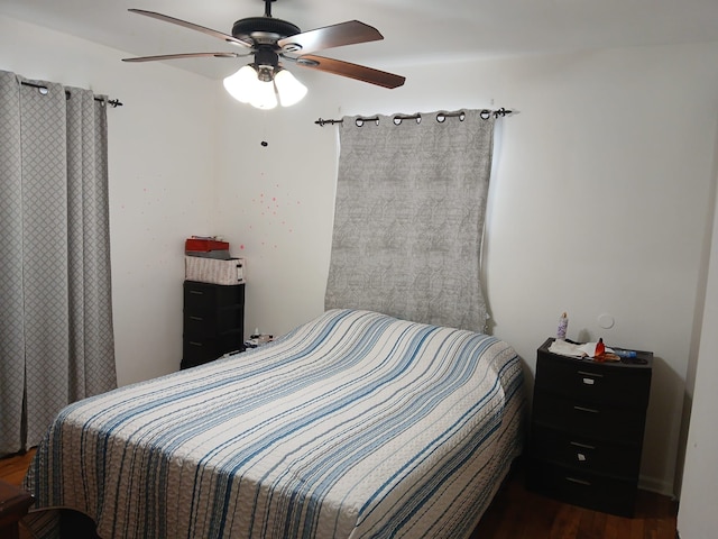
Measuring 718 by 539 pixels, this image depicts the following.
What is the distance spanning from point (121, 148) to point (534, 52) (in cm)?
256

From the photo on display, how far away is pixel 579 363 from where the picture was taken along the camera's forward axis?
2.56m

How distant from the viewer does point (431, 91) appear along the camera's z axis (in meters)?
3.28

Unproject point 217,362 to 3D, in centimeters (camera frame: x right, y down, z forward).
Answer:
(-73, 47, 271)

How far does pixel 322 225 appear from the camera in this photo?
3.66m

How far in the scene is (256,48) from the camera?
7.27 ft

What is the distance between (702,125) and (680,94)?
0.19 meters

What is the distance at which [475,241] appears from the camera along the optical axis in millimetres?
3127

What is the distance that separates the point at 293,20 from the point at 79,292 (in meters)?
1.95

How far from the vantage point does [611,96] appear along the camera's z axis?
2.81 m

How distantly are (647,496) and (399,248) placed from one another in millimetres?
1902

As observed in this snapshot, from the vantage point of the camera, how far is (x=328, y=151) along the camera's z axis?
3621mm

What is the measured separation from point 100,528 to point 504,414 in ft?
5.76

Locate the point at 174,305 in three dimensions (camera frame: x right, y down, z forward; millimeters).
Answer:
(-1347, 266, 3865)

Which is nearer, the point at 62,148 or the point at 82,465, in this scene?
the point at 82,465

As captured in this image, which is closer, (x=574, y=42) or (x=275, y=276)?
(x=574, y=42)

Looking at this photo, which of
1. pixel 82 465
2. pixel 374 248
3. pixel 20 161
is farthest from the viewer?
pixel 374 248

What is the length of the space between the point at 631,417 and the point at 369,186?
1.96 m

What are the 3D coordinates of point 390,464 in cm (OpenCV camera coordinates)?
(10, 62, 170)

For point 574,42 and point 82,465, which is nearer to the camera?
point 82,465

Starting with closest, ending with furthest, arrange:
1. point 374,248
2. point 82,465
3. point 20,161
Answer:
1. point 82,465
2. point 20,161
3. point 374,248

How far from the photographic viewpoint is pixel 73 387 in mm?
3158

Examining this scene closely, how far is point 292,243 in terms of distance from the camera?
3.78 metres
